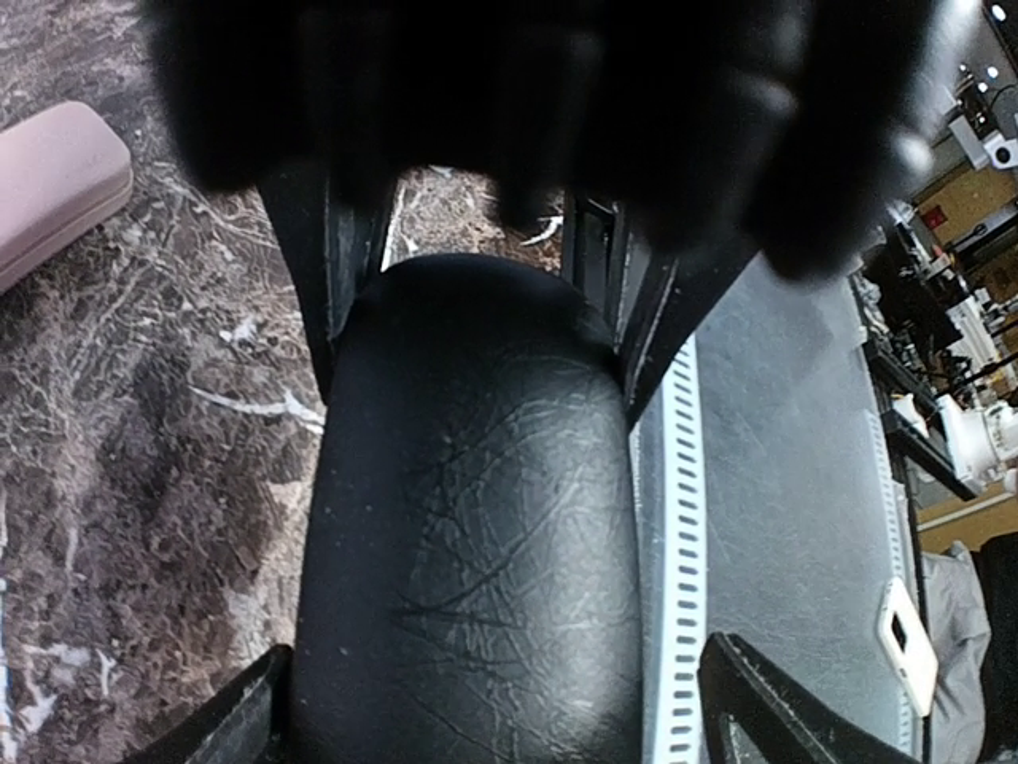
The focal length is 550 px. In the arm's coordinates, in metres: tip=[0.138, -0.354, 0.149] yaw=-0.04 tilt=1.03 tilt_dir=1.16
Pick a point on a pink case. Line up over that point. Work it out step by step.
Pink case: pixel (66, 166)
Where the gripper would land: (508, 673)
Offset right in the image ~ -0.172 m
Offset up in the image ~ 0.183 m
Image right, in the arm's axes = (cos(yaw), sin(yaw)) = (cos(-0.04), sin(-0.04)) = (0.999, -0.040)
Image up, in the arm's axes = (-sin(yaw), cos(yaw)) = (0.040, 0.999)
Move = offset right * image right + offset up * image up = -0.172 * (0.999, -0.040) + 0.183 * (0.040, 0.999) = (-0.165, 0.190) m
Goal = tip + move = (0.138, -0.354) + (-0.165, 0.190) = (-0.027, -0.164) m
Length of the move = sqrt((-0.165)**2 + 0.190**2) = 0.252 m
Lined up before moving (within 0.02 m)? 0.252 >= 0.02, so no
